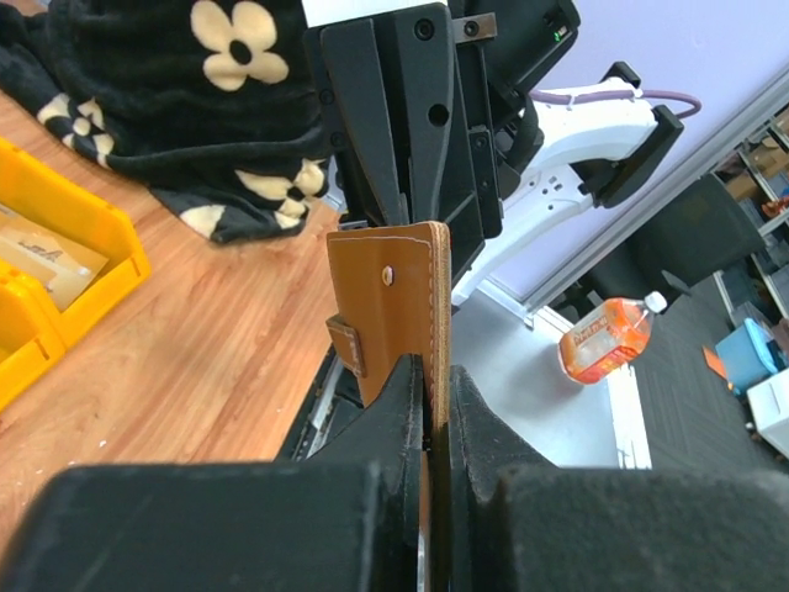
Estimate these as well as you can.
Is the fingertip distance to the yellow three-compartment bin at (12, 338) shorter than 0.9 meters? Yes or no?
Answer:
Yes
